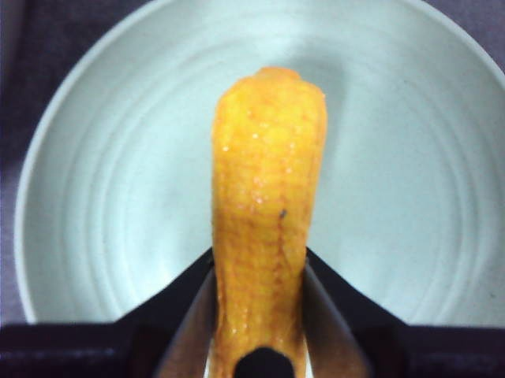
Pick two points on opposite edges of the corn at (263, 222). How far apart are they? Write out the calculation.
Actual size ≈ 2.9 cm
Endpoints: (213, 222), (309, 223)
Size in the image = √((309 − 213)² + (223 − 222)²) = 96 px
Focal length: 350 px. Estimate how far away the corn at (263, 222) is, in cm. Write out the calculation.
Distance from the camera = focal length × actual size / size in the image = 350 × 2.9 / 96 = 10.6 cm
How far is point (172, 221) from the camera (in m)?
0.157
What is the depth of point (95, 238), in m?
0.153
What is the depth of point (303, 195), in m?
0.104
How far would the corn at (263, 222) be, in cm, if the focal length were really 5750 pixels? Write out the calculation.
Distance from the camera = focal length × actual size / size in the image = 5750 × 2.9 / 96 = 173.7 cm
